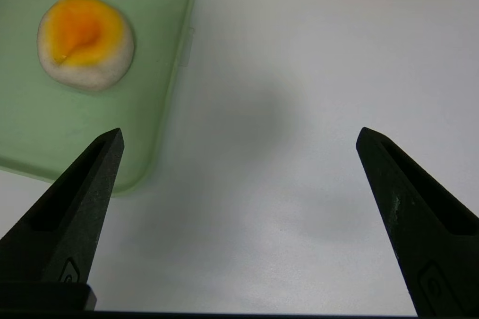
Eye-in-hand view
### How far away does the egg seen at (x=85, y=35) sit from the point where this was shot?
The depth is 208 millimetres.

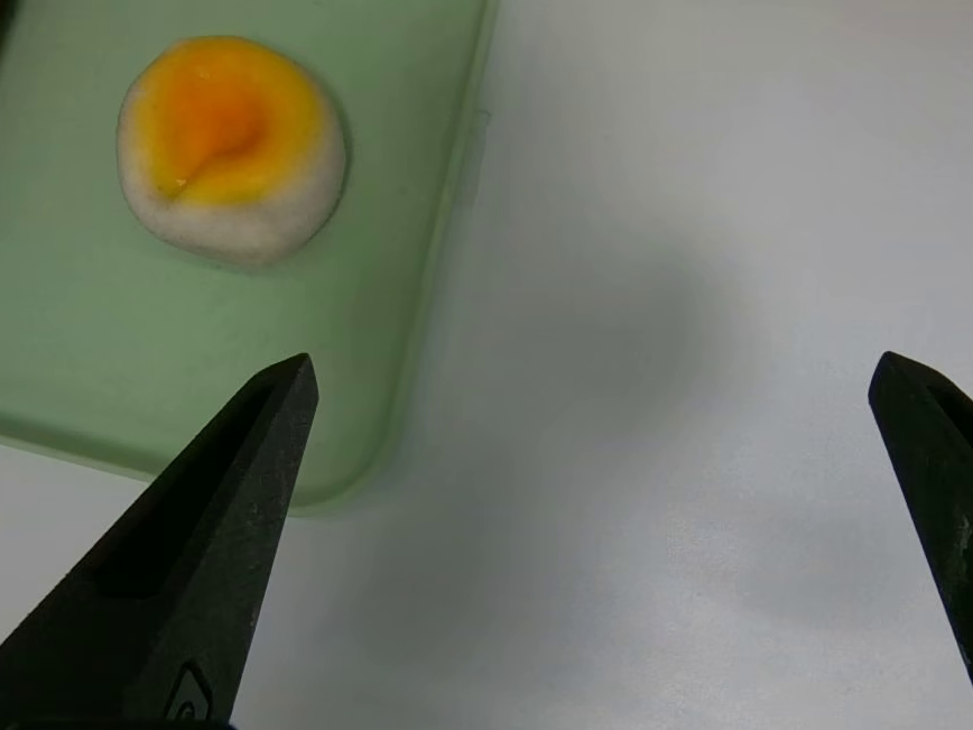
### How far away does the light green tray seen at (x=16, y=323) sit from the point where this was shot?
The depth is 246 millimetres.

